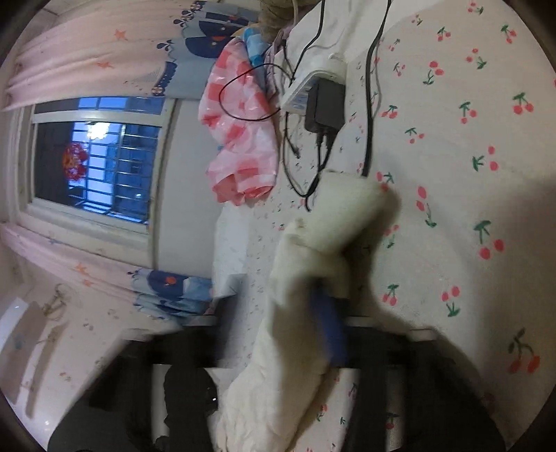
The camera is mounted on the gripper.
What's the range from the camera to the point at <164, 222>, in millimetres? I'd estimate 925 millimetres.
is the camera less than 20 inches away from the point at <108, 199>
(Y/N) N
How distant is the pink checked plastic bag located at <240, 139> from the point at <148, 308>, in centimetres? About 108.6 centimetres, straight-line.
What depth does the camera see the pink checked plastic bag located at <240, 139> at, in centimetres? Depth: 38.2 centimetres.
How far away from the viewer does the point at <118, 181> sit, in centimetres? I'd say 99.5 centimetres.
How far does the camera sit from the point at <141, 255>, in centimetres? The point at <141, 255> sits about 107.2 centimetres away.
